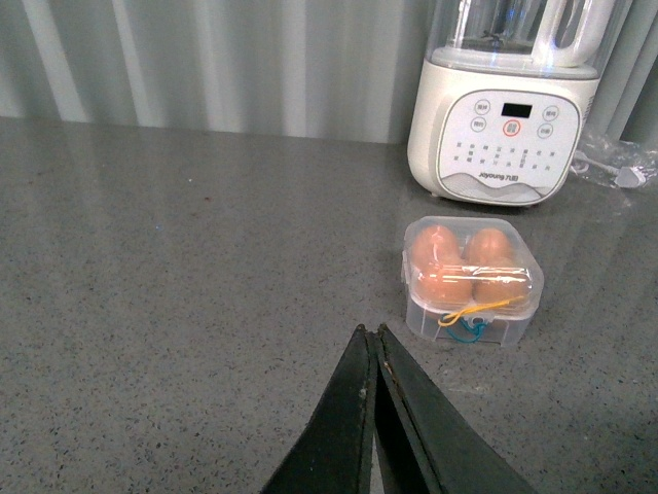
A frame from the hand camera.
Question: In the real world, how wide is the box? Give it in mm. Leave out the unit.
Answer: 103

Question: Estimate how far from the lens the box is. Give it in mm. Leave out the unit.
Answer: 300

